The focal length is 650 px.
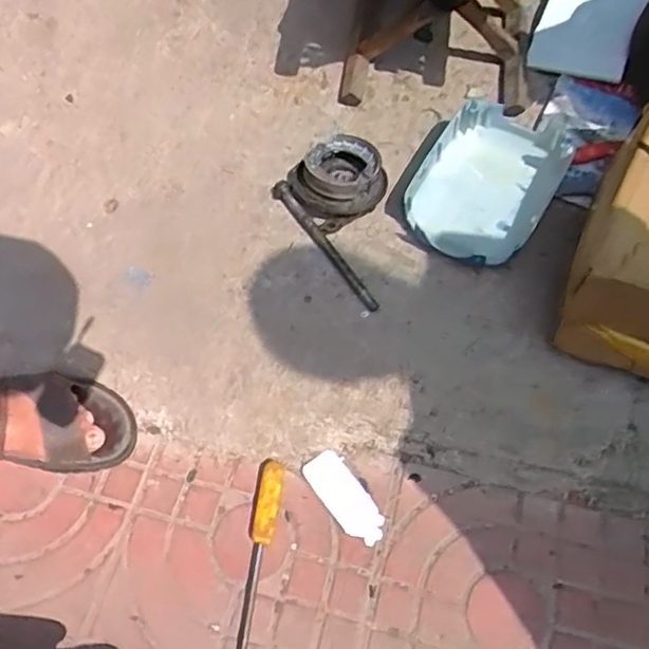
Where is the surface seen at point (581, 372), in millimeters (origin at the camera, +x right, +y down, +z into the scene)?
(329, 61, 825)

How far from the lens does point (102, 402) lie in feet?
2.630

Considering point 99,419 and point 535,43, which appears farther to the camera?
point 535,43

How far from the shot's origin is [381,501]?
78.5cm

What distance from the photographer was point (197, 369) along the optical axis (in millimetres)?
828

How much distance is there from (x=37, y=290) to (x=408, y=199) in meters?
0.522

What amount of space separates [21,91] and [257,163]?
0.435m

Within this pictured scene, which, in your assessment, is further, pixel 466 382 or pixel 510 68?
pixel 510 68

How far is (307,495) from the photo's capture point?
0.780m

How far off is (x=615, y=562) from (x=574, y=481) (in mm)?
100

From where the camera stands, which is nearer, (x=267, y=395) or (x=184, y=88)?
(x=267, y=395)

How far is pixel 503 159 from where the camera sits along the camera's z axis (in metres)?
0.964

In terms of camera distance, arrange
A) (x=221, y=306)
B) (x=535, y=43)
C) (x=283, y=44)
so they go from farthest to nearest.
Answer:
(x=283, y=44), (x=535, y=43), (x=221, y=306)

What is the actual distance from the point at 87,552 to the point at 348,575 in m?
0.307

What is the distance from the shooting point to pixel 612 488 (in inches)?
30.81

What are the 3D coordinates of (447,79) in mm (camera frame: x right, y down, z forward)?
(203, -402, 1062)

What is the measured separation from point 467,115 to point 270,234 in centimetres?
34.4

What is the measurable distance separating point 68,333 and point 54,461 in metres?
0.171

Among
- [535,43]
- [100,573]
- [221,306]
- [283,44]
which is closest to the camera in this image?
[100,573]

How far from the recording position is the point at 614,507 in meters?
0.780

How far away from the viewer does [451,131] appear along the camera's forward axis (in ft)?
3.175

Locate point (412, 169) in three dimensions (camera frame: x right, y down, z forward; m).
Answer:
(0.135, -0.236, 0.986)

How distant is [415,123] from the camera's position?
1039mm
